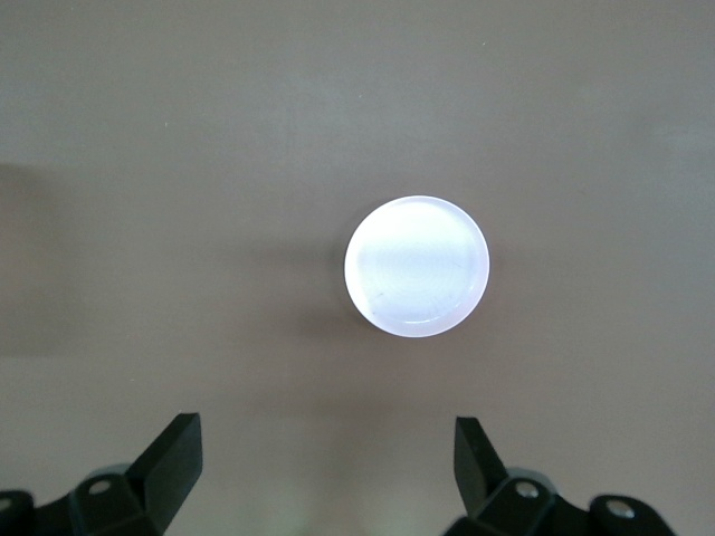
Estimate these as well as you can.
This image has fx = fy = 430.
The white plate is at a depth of 56.4 cm.
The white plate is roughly 18.5 cm across.
